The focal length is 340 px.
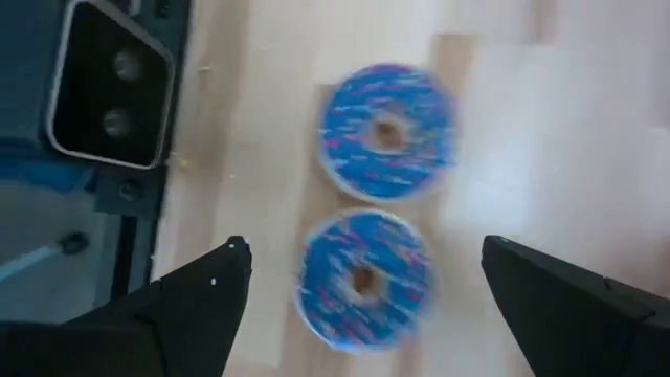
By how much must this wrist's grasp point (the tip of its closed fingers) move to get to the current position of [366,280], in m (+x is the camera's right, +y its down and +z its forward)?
(0.000, 0.011, 0.003)

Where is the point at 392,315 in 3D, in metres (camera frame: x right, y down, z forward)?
(0.018, 0.041, 0.111)

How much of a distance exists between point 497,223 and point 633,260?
0.05m

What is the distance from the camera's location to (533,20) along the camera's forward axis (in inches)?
5.07

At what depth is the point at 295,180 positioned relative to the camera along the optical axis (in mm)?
129

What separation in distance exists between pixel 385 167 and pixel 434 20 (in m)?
0.06

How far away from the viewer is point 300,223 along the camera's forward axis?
12.8cm

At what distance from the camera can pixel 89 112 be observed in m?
0.09

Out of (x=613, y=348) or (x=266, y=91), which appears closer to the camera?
(x=613, y=348)

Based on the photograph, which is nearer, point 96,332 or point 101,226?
point 96,332

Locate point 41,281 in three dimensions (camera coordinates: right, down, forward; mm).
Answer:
(-113, 34, 129)

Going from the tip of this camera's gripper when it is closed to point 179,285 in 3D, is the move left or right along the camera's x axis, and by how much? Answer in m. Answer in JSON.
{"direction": "left", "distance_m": 0.044}

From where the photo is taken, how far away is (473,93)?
0.421ft

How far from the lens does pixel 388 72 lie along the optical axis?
11.4 centimetres

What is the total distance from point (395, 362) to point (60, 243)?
0.14 metres

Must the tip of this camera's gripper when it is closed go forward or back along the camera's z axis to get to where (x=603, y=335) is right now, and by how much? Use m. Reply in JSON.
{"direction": "back", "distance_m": 0.044}

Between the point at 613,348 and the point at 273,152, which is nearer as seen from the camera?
the point at 613,348

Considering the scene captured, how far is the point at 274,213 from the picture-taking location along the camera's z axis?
0.422 feet

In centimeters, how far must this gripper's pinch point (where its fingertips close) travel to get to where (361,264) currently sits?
0.6

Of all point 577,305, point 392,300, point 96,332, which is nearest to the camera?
point 96,332

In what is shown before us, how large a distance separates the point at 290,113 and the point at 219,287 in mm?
72

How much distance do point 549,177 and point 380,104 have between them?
0.07 metres

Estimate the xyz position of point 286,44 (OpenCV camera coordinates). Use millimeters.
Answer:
(-19, -57, 131)

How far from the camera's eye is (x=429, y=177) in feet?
0.37

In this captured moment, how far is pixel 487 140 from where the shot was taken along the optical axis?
128 millimetres

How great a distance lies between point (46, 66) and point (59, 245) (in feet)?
0.26

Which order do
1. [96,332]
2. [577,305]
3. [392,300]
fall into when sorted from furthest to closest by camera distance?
[392,300] → [577,305] → [96,332]
